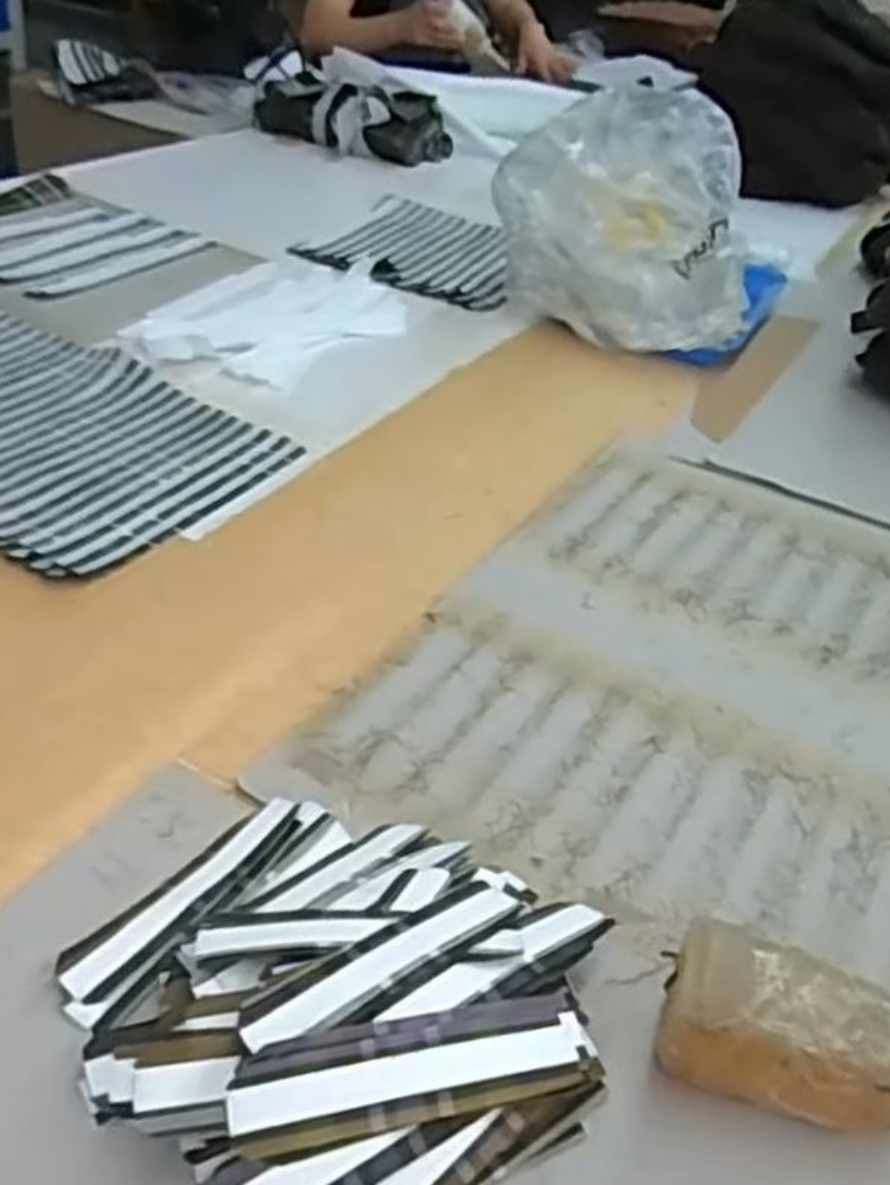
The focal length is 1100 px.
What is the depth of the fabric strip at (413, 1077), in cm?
42.9
